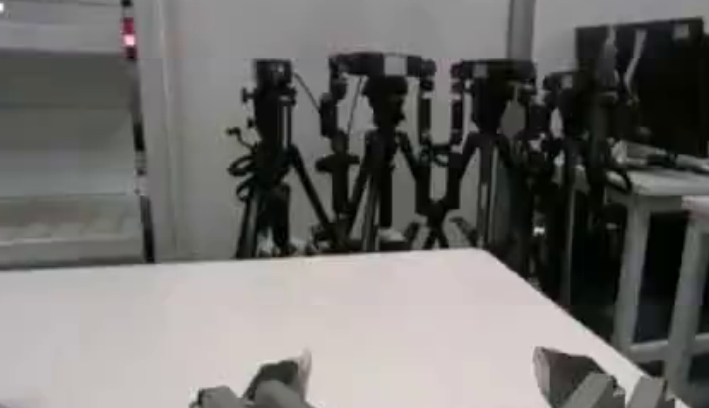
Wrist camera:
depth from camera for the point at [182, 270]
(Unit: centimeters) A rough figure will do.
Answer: 73 centimeters
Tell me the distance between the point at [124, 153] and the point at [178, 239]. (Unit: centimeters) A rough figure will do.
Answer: 31 centimeters
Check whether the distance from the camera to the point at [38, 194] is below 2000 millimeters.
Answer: Yes
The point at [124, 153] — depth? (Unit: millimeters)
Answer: 1447 millimeters
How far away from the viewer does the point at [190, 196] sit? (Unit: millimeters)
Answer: 1660 millimeters
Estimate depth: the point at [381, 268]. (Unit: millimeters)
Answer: 725 millimeters
